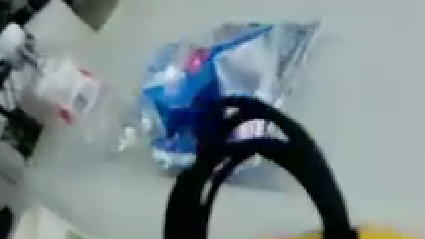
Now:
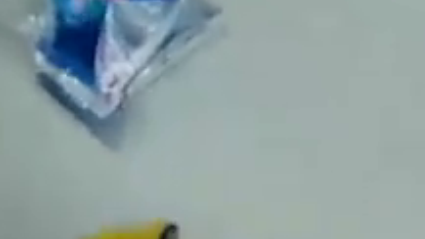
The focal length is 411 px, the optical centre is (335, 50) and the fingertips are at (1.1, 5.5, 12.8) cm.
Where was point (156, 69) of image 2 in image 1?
[285, 100]
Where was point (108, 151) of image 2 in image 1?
[274, 195]
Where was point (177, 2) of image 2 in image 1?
[273, 32]
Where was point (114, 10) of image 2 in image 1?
[222, 64]
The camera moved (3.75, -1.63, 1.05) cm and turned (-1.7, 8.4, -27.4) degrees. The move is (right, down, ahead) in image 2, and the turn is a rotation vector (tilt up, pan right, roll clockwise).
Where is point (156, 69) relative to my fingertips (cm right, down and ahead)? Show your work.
In image 1: (285, 100)
Lens distortion: too large to triangulate
Estimated depth ≈ 26.4 cm
Right of the camera ≈ -12.3 cm
Down from the camera ≈ 1.3 cm
Offset = (right, down, depth) − fingertips = (-12.3, 1.3, 26.4) − (1.1, 5.5, 12.8) = (-13.4, -4.2, 13.6) cm
Would closing now pinch that exact spot? no
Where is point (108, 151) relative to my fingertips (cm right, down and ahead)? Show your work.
In image 1: (274, 195)
Lens distortion: too large to triangulate
Estimated depth ≈ 22.9 cm
Right of the camera ≈ -14.6 cm
Down from the camera ≈ 6.5 cm
Offset = (right, down, depth) − fingertips = (-14.6, 6.5, 22.9) − (1.1, 5.5, 12.8) = (-15.7, 1.0, 10.1) cm
Would closing now pinch that exact spot? no
